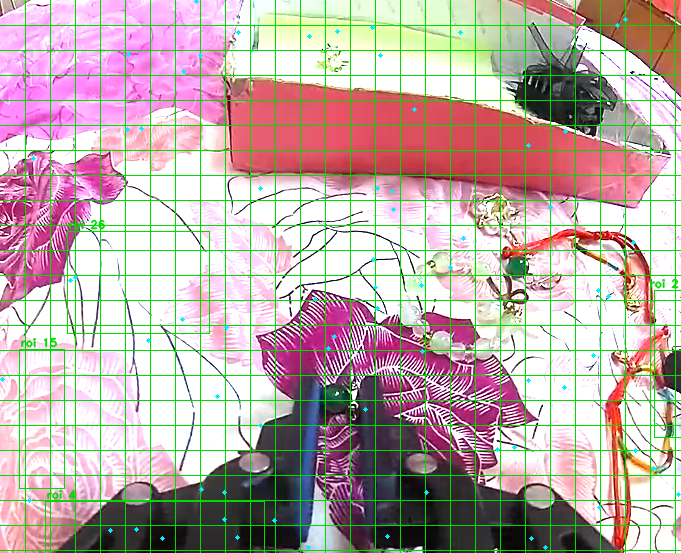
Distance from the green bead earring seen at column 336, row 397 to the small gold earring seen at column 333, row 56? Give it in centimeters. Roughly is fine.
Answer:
Roughly 22 centimetres
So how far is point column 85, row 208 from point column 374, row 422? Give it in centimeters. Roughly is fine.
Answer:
Roughly 13 centimetres
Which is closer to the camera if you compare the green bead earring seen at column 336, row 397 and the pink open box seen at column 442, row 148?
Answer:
The green bead earring
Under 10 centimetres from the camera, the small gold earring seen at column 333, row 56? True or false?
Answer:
False
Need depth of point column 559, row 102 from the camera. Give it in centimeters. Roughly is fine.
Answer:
Roughly 22 centimetres
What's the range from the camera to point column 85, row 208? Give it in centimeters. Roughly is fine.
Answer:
Roughly 12 centimetres
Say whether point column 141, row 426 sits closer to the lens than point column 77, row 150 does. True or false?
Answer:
True
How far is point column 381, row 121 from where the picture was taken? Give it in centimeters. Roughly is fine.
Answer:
Roughly 14 centimetres
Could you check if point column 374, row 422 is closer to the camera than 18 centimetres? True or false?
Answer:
True
